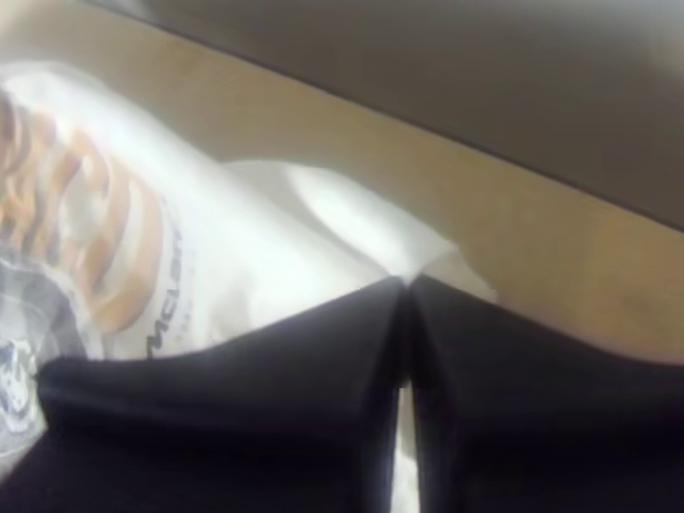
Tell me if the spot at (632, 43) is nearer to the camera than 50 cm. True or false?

True

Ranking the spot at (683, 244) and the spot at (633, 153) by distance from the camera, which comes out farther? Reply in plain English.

That's the spot at (633, 153).

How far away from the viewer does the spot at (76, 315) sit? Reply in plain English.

Its depth is about 26.6 cm.

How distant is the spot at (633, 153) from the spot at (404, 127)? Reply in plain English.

Around 30.8 cm, point to point.

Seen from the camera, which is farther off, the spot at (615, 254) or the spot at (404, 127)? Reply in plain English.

The spot at (404, 127), it's more distant.

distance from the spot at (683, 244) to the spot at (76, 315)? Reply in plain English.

Estimated: 30.3 cm.

